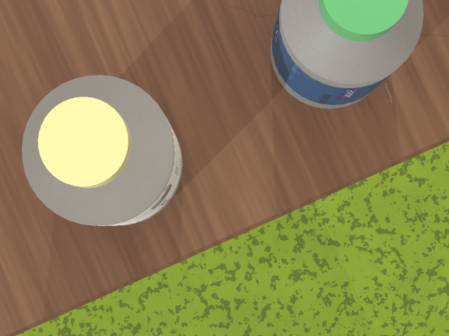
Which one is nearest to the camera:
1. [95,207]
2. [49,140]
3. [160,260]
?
[49,140]

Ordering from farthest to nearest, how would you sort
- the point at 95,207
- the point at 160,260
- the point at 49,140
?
the point at 160,260
the point at 95,207
the point at 49,140

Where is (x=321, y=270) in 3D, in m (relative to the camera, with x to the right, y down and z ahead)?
(0.113, 0.119, 1.107)

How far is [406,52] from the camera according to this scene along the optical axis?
35.9cm

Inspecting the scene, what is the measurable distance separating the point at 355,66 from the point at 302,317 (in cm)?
78.1

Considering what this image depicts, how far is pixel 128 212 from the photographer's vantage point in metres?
0.35

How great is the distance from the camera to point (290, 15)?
1.171 ft

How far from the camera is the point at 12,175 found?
436 millimetres

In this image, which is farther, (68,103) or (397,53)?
(397,53)

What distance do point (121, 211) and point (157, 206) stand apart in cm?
4.6

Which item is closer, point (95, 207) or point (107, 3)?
point (95, 207)

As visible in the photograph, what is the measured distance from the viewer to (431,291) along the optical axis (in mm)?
1106

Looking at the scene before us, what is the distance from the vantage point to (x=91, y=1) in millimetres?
441

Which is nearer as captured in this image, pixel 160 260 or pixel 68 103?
pixel 68 103

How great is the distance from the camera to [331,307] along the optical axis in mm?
1104

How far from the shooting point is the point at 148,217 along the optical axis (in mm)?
418

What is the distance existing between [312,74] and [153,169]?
73 mm

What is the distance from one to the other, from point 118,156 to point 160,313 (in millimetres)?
807

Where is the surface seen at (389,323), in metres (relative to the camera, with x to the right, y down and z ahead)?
(0.191, 0.180, 1.104)

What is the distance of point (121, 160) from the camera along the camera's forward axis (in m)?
0.32

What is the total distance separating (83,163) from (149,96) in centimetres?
4.9

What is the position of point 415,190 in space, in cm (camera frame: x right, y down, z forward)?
(22.3, 2.6, 111.3)

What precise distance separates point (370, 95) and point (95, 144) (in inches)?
6.56
